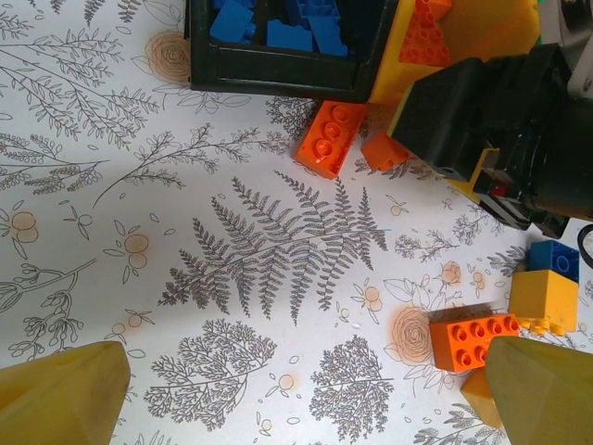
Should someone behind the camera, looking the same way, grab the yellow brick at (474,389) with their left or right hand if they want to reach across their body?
Left

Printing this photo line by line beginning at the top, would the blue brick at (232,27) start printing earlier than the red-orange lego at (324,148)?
Yes

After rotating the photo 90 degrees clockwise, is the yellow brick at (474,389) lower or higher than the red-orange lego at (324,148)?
Lower

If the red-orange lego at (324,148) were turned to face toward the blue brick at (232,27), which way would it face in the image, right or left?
Left

